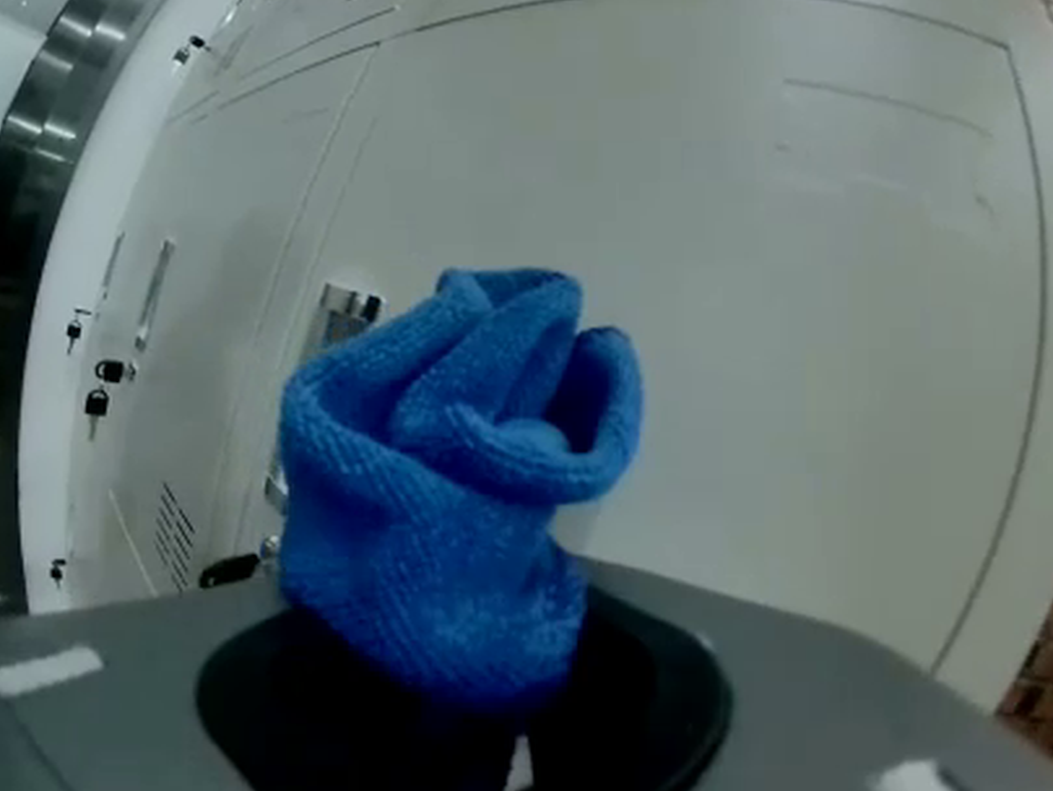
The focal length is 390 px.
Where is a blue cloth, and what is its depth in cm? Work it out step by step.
Position in the image: (435, 438)
Endpoints: (281, 421), (555, 504)
Apparent span = sqrt((555 - 281)^2 + (504 - 421)^2) = 286 px
Actual span: about 5.4 cm
Depth = focal length * actual span / apparent span = 390 * 5.4 / 286 = 7.4 cm
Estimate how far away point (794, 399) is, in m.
0.079
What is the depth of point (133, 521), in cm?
27.0
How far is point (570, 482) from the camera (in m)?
0.073
